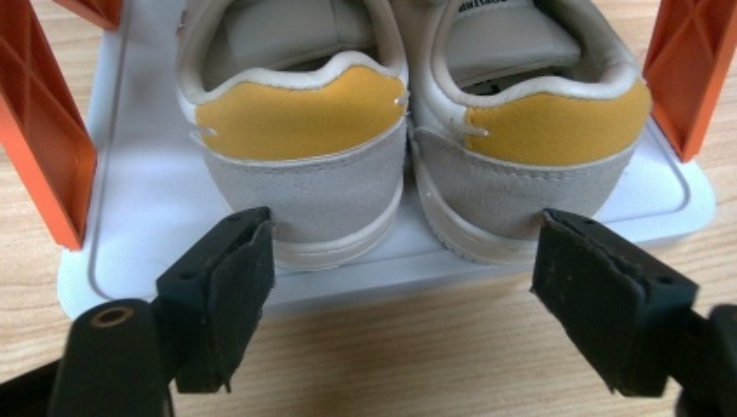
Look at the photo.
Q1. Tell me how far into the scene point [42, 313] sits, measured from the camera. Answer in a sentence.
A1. Its depth is about 12.7 cm.

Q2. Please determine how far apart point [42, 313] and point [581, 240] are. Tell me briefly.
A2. ~16.5 cm

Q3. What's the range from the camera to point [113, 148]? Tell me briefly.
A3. Estimated at 14.8 cm.

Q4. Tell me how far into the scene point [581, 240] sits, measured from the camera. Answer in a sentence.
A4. That's 7.7 cm.

